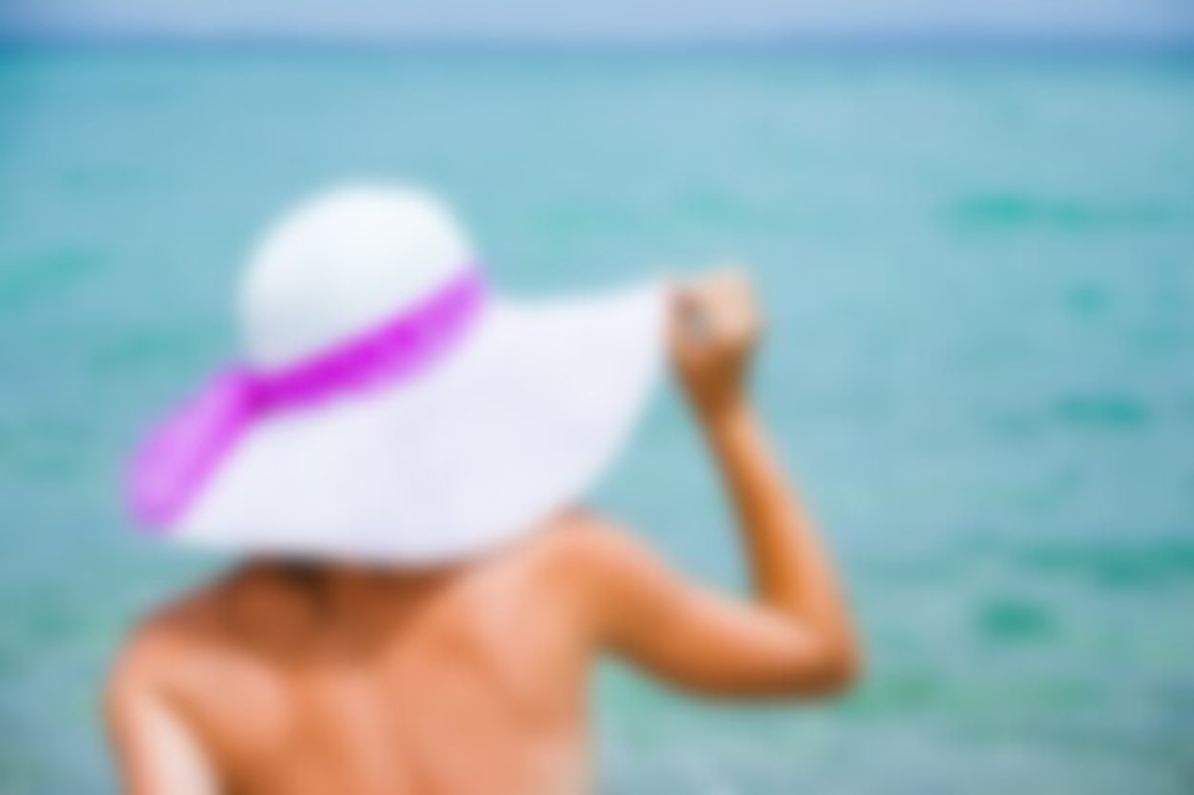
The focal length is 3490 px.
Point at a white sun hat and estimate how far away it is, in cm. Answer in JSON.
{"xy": [395, 397], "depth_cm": 274.3}
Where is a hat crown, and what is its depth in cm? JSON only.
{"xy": [346, 269], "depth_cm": 272.9}
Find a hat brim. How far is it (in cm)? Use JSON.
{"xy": [445, 443], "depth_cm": 273.2}
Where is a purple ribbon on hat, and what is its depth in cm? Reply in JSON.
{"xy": [288, 391], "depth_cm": 276.5}
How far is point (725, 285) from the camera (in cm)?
280.8
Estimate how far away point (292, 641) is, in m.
2.75
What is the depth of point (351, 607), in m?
2.75
